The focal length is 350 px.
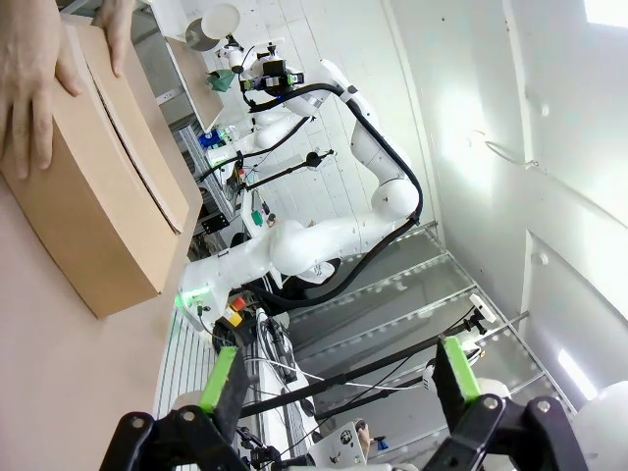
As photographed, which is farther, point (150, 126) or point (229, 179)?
point (229, 179)

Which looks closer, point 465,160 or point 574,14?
point 574,14

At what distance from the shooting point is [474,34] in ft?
6.83

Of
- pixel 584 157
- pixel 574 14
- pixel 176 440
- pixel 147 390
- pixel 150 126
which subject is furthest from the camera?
pixel 584 157

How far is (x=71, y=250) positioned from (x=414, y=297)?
12.496 ft

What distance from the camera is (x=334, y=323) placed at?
13.003 feet

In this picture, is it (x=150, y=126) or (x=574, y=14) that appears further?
(x=574, y=14)

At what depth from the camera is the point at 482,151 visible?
272.2cm

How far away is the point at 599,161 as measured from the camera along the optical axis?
1547 millimetres

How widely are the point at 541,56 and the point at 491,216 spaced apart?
1653 millimetres

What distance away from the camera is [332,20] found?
274.7 cm

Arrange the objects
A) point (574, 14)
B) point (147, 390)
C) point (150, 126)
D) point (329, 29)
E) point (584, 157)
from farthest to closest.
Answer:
point (329, 29) > point (584, 157) > point (574, 14) > point (150, 126) > point (147, 390)

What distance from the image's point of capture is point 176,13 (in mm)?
1859

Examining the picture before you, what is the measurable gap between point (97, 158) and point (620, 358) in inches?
114.82

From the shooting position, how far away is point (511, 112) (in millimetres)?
2151

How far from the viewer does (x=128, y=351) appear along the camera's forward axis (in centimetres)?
41.6

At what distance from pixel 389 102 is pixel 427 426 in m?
3.03

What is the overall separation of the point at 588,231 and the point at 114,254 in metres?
2.48

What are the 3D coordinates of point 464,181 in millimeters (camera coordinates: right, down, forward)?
(1404, -710, 3234)

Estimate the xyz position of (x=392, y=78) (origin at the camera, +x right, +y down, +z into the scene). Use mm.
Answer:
(700, -1714, 3132)

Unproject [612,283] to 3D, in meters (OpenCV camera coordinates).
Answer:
(1.869, 0.190, 1.727)

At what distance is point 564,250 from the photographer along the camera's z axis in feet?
7.06

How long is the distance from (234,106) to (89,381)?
2993mm
